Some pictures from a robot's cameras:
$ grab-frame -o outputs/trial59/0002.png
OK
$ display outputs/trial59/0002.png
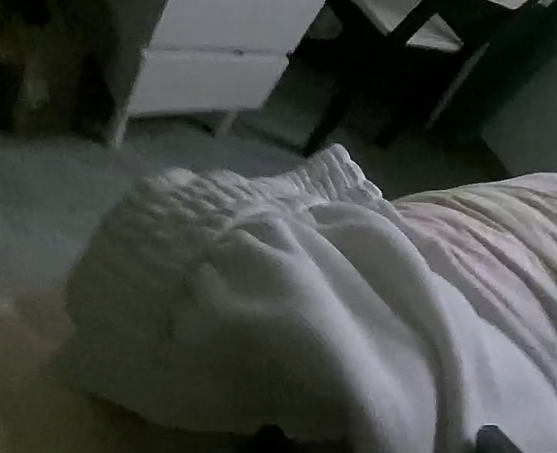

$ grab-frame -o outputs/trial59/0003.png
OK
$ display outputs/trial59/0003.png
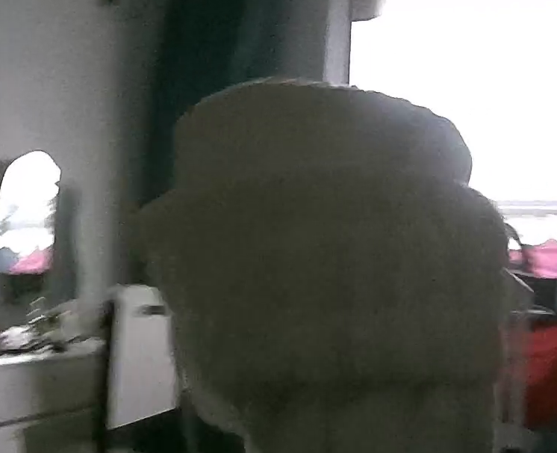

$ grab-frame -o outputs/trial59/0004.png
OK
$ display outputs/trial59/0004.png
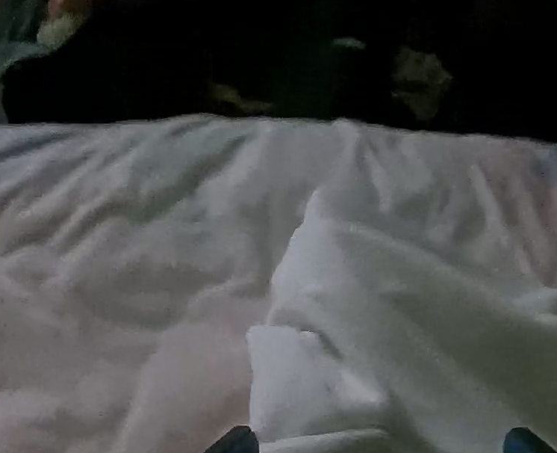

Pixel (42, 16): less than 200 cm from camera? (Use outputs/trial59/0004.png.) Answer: Yes
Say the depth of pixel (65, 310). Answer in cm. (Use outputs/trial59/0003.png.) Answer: 167.1
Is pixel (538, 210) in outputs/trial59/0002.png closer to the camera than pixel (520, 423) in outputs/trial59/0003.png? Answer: Yes
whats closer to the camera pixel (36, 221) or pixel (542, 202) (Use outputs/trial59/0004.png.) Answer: pixel (36, 221)
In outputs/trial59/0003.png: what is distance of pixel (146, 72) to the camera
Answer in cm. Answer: 216.7
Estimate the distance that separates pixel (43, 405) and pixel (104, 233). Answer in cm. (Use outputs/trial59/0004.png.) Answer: 13.6
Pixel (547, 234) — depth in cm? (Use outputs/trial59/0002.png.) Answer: 47.8
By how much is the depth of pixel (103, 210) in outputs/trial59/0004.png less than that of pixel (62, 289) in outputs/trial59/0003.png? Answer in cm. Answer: 136.0
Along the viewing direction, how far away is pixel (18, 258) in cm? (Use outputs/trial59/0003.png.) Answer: 161.0
